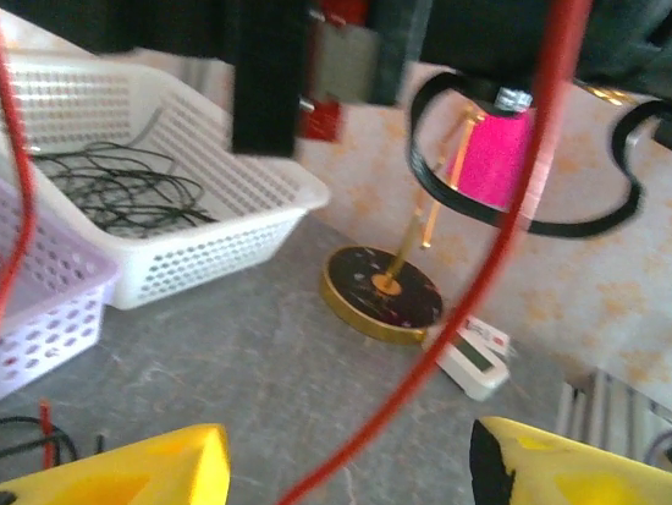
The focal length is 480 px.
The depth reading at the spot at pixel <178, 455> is 7.6 cm.
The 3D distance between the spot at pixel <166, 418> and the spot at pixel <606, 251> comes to 50.8 cm.
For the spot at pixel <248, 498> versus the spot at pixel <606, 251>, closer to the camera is the spot at pixel <248, 498>.
